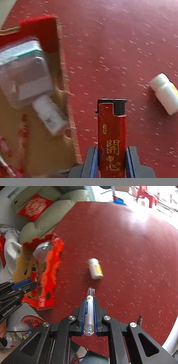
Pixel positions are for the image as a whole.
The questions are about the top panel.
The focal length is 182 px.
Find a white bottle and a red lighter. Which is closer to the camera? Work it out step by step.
White bottle: pixel (168, 94), depth ~ 27.1 cm
Red lighter: pixel (111, 150), depth ~ 11.3 cm
Compare the depths: 11.3 < 27.1
Answer: red lighter
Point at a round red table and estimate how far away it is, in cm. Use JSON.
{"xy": [160, 29], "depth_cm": 34.7}
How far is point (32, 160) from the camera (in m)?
0.242
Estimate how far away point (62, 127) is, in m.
0.238
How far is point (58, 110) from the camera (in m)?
0.248
